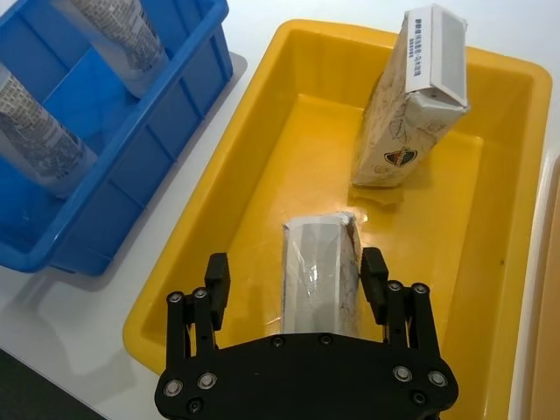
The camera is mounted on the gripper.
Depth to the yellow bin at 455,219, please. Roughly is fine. 25 cm from the camera.
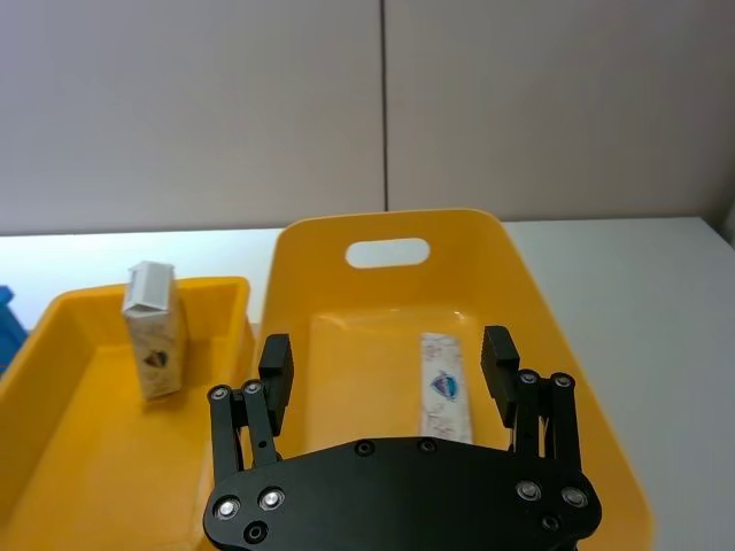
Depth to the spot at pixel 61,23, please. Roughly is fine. 46 cm from the camera.
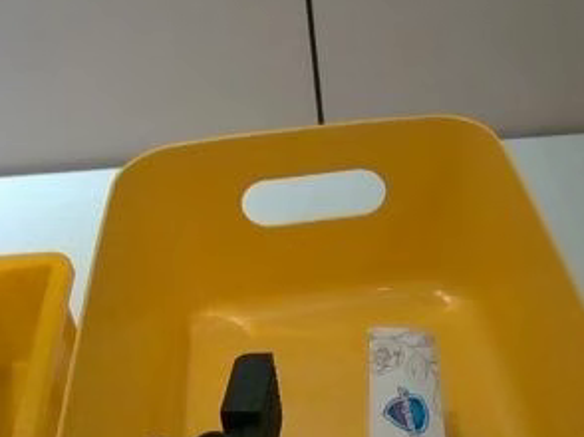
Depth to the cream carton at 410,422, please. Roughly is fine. 32 cm from the camera.
